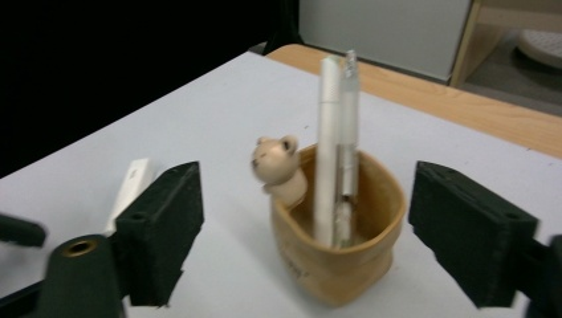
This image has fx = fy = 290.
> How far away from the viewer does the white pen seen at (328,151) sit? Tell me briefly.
Around 172 millimetres.
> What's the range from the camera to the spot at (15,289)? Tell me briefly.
Looks like 230 millimetres.
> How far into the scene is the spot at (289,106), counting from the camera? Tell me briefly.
Depth: 359 millimetres.
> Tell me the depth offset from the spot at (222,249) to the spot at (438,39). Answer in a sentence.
It's 994 millimetres farther away.
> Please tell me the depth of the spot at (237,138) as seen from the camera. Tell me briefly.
Looks like 328 millimetres.
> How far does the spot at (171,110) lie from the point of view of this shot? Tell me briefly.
391 millimetres or so.
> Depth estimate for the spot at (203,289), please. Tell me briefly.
About 208 millimetres from the camera.
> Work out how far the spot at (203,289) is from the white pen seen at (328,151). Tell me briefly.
roughly 135 millimetres
